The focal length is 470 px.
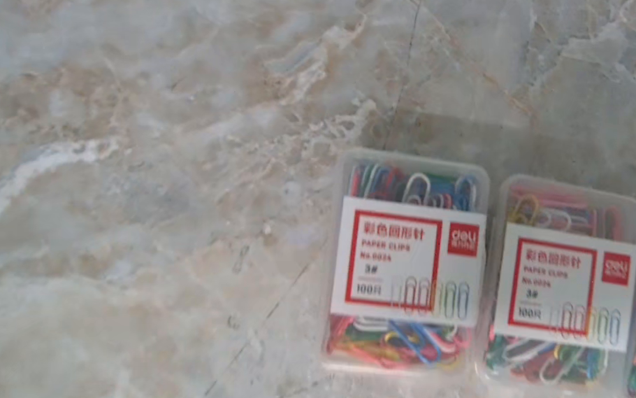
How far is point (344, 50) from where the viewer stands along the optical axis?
18.9cm

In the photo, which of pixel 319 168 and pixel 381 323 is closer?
pixel 381 323

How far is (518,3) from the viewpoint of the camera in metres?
0.183

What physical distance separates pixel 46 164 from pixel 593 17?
211mm

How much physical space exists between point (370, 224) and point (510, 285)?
1.98 inches

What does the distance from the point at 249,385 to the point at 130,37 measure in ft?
0.405

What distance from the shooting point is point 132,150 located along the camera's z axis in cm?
19.4

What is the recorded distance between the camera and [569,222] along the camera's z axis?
5.81 inches

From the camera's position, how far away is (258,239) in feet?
0.604

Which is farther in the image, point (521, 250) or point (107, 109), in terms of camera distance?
point (107, 109)

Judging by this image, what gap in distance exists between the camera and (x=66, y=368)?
7.35 inches

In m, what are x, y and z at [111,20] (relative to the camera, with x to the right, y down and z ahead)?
(-0.068, -0.058, 0.200)

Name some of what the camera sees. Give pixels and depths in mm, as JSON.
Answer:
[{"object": "counter", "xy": [63, 116], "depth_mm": 198}]

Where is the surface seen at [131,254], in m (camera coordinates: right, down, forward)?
(-0.061, 0.019, 0.189)

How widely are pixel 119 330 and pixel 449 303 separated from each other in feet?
0.377

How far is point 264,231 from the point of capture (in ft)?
0.605

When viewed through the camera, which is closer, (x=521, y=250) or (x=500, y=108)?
(x=521, y=250)

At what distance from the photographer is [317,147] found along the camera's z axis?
18.6cm
